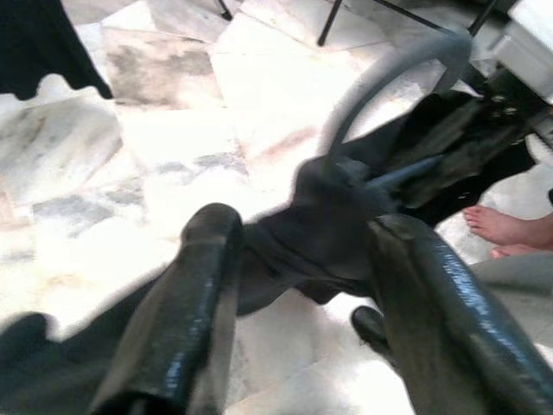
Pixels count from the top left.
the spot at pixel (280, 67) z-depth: 110.7 cm.
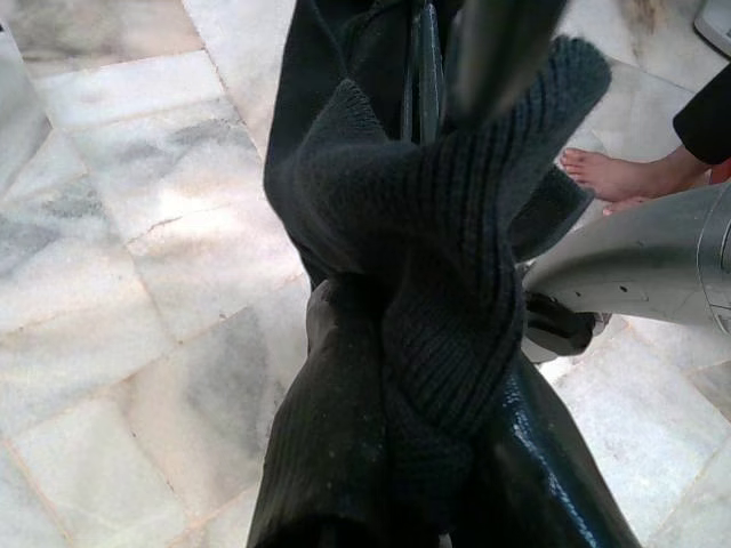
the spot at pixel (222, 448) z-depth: 69.9 cm.
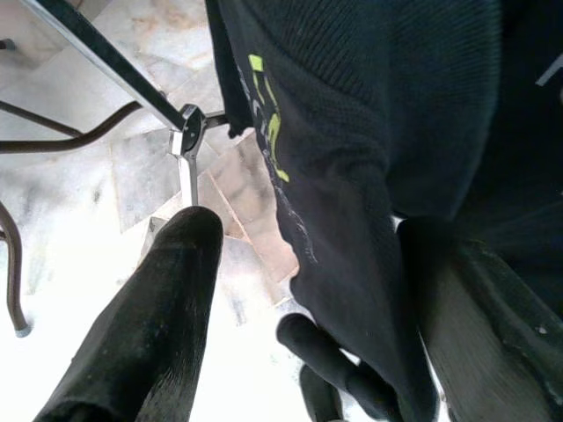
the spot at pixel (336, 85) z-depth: 7.1 cm.
